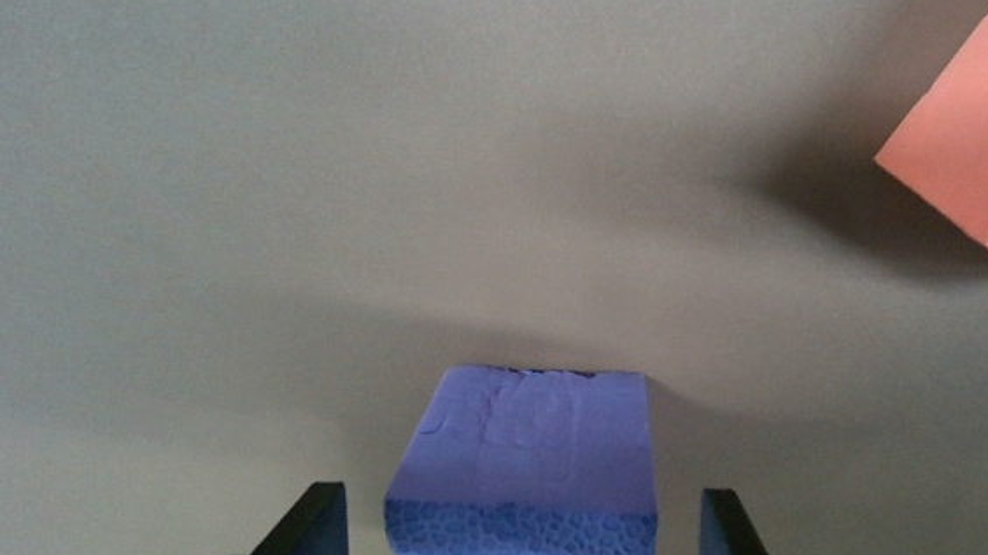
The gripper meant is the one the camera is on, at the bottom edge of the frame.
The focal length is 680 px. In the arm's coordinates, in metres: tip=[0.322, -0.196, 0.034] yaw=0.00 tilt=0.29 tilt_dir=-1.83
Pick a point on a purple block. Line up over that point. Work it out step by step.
Purple block: at (522, 449)
Spot straight below the gripper: (523, 528)
Error right in the picture ≈ 0.000 m
Error up in the picture ≈ 0.018 m
Picture right, in the arm's axes = (cos(yaw), sin(yaw)) = (cos(0.00), sin(0.00)) = (1.000, 0.000)
Picture up, in the arm's axes = (-sin(yaw), cos(yaw)) = (0.000, 1.000)
Move = error right × picture right + error up × picture up = 0.000 × (1.000, 0.000) + 0.018 × (0.000, 1.000) = (0.000, 0.018) m
Target = tip + move = (0.322, -0.196) + (0.000, 0.018) = (0.322, -0.178) m
Length of the move = √(0.000² + 0.018²) = 0.018 m
Lined up already (within 0.02 m)? 0.018 < 0.02, so yes
